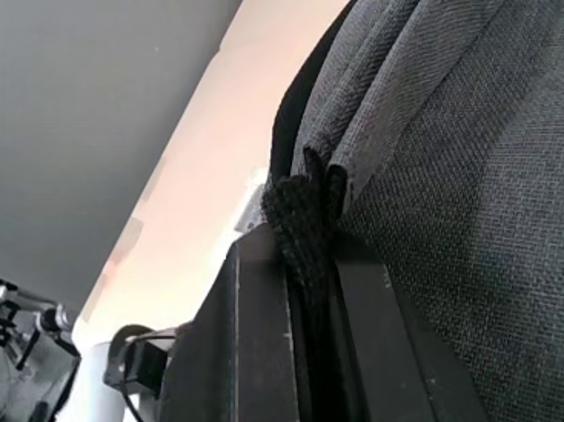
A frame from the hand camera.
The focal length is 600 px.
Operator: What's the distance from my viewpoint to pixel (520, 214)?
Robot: approximately 4.1 inches
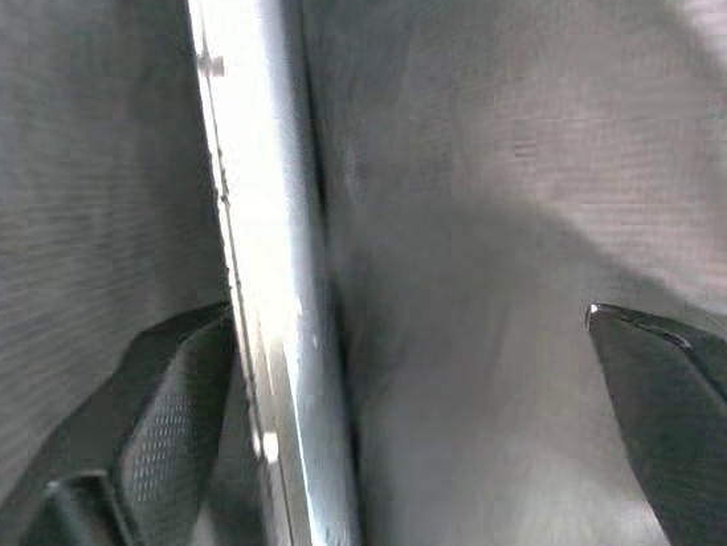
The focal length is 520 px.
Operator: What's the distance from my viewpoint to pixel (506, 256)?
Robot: approximately 4.6 inches
